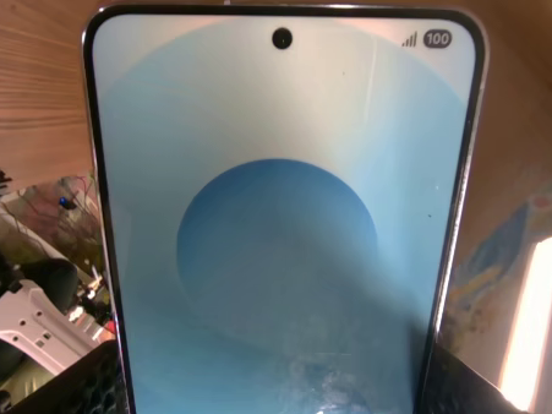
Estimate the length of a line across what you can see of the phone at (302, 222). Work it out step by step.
Physical size: about 7.0 cm
Endpoints: (104, 222), (455, 222)
Size in pixels = 455 - 104 = 351 px
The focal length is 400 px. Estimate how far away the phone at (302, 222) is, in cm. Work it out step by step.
Depth = focal length * physical size / size in pixels = 400 * 7.0 / 351 = 8.0 cm
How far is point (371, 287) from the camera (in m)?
0.08
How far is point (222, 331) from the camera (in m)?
0.09
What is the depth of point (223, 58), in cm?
7.1
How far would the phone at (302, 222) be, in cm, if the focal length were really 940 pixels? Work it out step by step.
Depth = focal length * physical size / size in pixels = 940 * 7.0 / 351 = 18.7 cm
